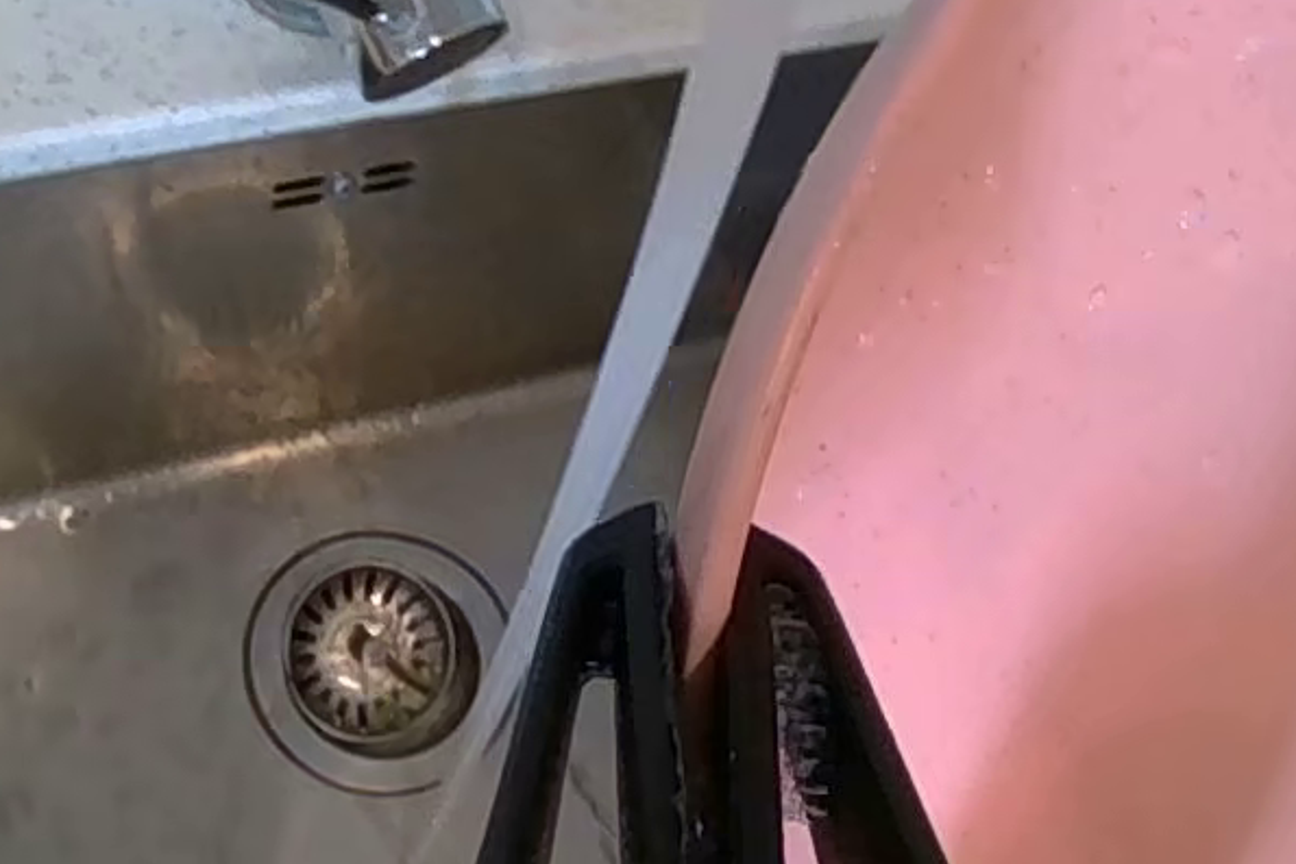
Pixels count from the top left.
I need the width of the round drain at column 369, row 603. Answer in cm. Roughly is fine. Reply in plain English.

Maybe 10 cm.

Checking: how far is the round drain at column 369, row 603 from my camera right now? Answer in cm. Roughly is fine. Reply in plain English.

Around 63 cm.

